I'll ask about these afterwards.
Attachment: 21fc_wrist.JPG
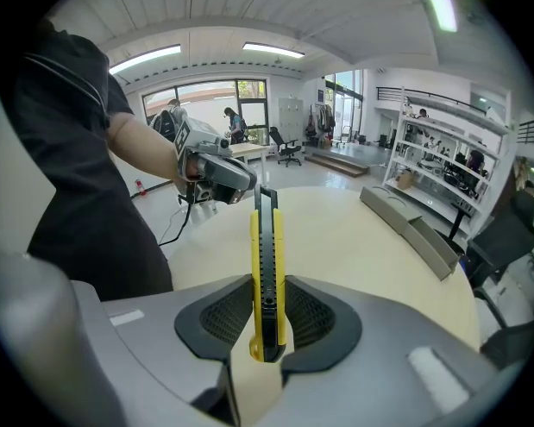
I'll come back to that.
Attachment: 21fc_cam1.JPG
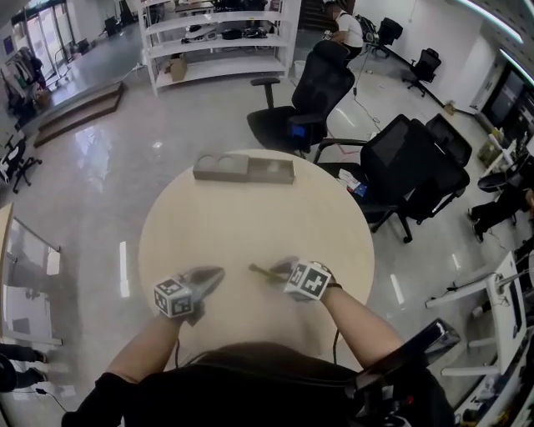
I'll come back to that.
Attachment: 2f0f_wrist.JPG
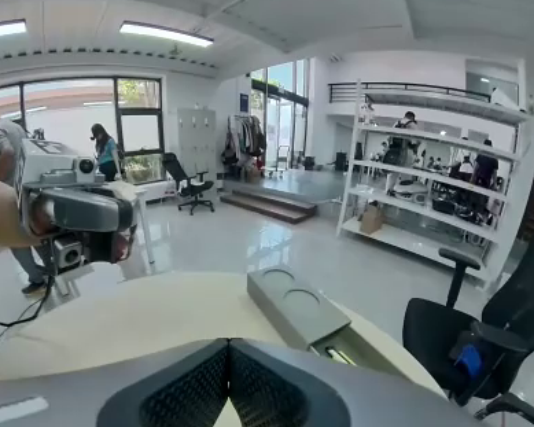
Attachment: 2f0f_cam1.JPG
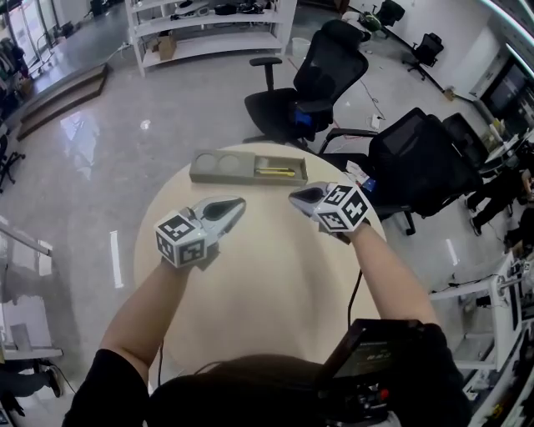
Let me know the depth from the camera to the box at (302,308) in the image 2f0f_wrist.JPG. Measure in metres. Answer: It's 0.41 m away.
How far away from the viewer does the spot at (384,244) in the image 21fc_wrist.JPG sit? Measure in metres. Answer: The spot at (384,244) in the image 21fc_wrist.JPG sits about 0.32 m away.
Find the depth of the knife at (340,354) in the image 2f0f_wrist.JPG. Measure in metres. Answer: Roughly 0.35 m.
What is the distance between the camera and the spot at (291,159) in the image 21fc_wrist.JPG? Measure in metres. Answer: That's 3.47 m.
